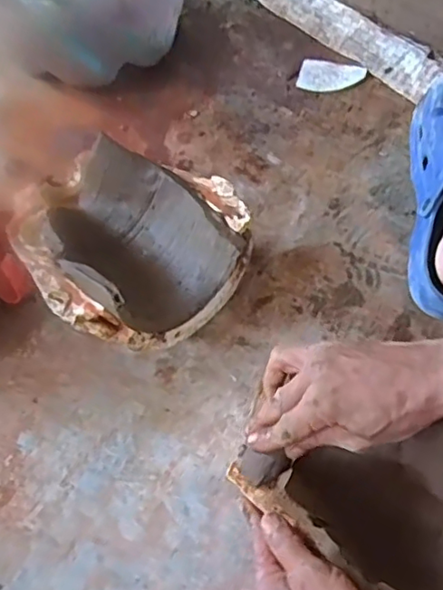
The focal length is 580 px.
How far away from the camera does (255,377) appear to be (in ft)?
1.828

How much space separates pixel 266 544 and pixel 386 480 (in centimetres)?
11.4

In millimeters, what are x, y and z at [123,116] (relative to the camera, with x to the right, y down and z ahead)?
(-116, -216, 730)

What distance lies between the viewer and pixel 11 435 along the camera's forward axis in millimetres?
555

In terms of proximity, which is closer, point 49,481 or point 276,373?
point 276,373

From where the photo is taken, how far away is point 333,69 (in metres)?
0.730

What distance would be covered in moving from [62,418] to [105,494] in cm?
8.6

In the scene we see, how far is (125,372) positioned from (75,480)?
0.108 metres

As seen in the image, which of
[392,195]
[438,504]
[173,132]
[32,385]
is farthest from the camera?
[173,132]

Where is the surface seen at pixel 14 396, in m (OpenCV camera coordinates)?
(-0.195, 0.099, 0.573)

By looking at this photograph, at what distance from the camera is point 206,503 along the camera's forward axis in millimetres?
508

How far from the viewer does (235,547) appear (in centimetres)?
48.6

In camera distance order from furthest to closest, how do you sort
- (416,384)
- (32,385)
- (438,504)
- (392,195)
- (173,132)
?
(173,132) → (392,195) → (32,385) → (438,504) → (416,384)

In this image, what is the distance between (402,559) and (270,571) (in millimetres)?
108

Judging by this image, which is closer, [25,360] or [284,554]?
[284,554]

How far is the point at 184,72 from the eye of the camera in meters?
0.754

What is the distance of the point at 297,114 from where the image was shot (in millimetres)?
709

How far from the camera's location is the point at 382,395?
1.228 ft

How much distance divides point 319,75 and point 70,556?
1.980 feet

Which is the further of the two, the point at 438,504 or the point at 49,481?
the point at 49,481

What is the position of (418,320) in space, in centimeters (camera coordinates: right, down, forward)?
(20.0, 2.6, 56.1)

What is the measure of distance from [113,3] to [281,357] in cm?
45.3

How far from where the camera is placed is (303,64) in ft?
2.403
